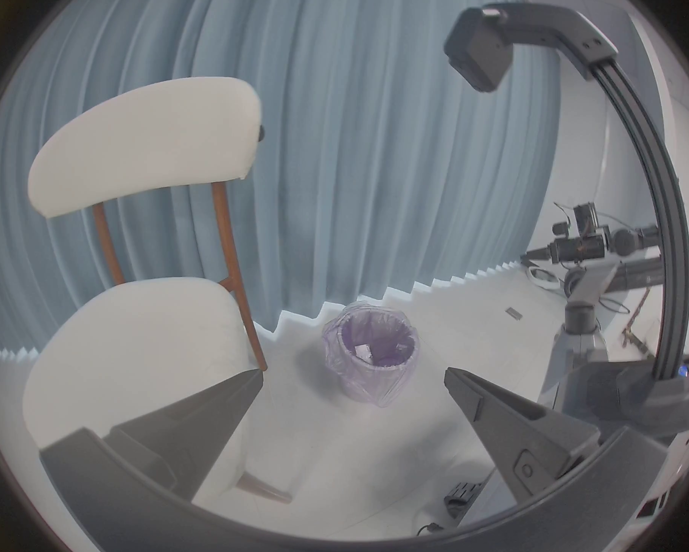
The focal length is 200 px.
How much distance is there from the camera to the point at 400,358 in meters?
0.495

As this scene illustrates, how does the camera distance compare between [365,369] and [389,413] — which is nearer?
[365,369]

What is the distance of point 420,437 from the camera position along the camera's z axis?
18.52 inches

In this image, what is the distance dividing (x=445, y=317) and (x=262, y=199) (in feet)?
3.336

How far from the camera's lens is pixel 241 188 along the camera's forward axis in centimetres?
50.7

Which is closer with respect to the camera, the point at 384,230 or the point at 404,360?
the point at 404,360

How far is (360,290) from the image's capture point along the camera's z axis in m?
1.017

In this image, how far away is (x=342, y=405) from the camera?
560 millimetres

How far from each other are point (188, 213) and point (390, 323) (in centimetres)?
66.3

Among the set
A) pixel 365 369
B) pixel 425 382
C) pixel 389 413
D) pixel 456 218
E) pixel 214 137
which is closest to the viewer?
pixel 214 137

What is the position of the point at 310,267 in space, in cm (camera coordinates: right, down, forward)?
(-12.9, -3.1, 73.2)

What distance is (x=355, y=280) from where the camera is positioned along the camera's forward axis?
85.4 centimetres

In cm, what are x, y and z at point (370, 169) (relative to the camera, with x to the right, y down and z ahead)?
(8.9, -36.9, 62.8)

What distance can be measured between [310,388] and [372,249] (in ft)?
2.051

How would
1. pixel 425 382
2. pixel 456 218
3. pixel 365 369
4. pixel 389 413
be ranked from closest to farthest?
pixel 365 369, pixel 389 413, pixel 425 382, pixel 456 218

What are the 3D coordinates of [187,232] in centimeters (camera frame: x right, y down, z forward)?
(-43.4, -11.9, 45.1)

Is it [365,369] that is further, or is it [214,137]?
[365,369]

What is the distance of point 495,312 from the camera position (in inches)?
41.42

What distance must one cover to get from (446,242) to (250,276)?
101.0 cm

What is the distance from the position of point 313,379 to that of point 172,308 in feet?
1.704

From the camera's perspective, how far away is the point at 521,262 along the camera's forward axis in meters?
1.886

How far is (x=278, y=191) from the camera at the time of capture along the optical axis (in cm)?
61.2

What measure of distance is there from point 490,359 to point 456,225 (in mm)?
748
